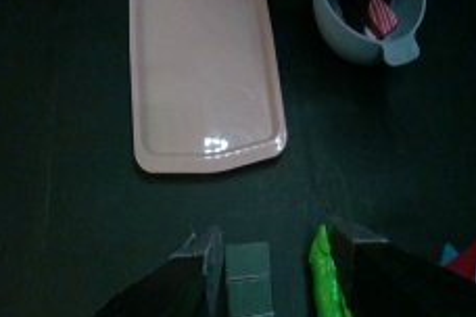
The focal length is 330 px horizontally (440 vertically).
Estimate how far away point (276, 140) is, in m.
0.301
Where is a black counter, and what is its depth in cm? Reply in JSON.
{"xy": [78, 226], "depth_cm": 26.1}
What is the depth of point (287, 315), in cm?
26.5
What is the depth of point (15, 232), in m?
0.253
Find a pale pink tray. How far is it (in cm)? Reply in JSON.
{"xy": [203, 53], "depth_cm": 32.2}
